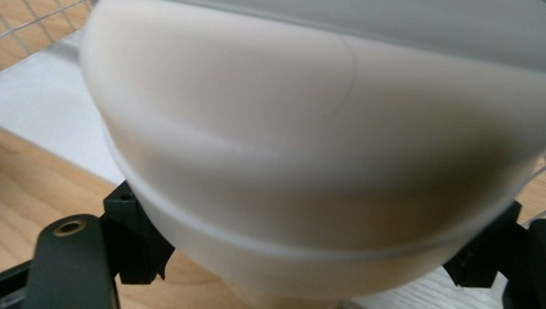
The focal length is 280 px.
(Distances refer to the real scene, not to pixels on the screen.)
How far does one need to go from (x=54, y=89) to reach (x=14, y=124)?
0.133 ft

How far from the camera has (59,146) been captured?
0.612ft

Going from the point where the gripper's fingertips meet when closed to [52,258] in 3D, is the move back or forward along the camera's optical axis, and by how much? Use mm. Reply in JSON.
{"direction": "back", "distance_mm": 56}

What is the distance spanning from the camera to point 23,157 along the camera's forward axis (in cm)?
20.1

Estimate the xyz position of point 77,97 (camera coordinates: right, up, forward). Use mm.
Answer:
(-153, 45, 218)

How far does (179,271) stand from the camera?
0.15 m

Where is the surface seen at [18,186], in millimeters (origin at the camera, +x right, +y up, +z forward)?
(-169, -21, 185)

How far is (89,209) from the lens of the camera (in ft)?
0.57

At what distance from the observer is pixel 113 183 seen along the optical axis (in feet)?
0.55

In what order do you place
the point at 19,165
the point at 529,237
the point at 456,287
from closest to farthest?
the point at 529,237 < the point at 456,287 < the point at 19,165

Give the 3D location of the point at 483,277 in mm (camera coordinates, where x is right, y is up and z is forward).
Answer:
(58, -34, 76)

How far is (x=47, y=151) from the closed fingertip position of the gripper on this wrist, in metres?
0.18

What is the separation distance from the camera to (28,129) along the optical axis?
198 millimetres

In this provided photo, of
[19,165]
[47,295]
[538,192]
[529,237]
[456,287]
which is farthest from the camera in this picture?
[19,165]

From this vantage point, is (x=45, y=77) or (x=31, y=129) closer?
(x=31, y=129)

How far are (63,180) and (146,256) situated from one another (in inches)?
6.09

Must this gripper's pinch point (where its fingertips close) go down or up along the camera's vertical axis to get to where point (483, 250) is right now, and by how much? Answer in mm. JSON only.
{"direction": "down", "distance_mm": 19}

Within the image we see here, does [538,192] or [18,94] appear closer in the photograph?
[538,192]

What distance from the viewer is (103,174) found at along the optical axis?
0.17 metres

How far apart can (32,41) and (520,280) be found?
1.404 ft

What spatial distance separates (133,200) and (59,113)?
18.7 cm

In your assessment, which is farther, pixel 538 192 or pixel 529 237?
pixel 538 192

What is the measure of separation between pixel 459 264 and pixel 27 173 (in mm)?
250

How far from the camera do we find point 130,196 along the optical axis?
7.4 cm

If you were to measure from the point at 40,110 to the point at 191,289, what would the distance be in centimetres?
18.2

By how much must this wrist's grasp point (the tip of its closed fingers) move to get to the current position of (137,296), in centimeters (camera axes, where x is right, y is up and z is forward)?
(-7.7, -6.6, 2.8)

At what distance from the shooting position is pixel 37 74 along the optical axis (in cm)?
24.1
